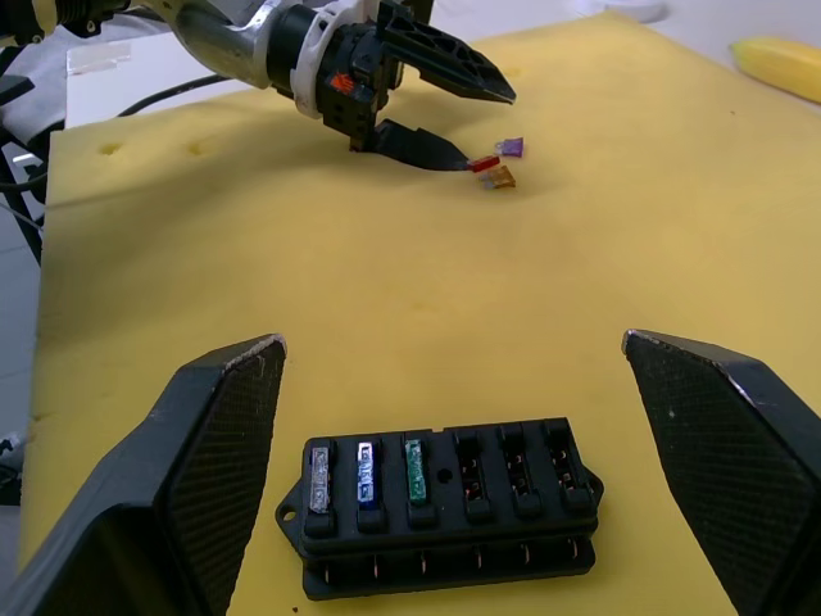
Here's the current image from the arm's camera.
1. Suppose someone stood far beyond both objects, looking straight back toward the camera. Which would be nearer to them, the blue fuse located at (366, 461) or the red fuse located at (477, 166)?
The red fuse.
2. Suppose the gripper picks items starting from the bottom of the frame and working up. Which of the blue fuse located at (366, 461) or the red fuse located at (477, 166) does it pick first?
The blue fuse.
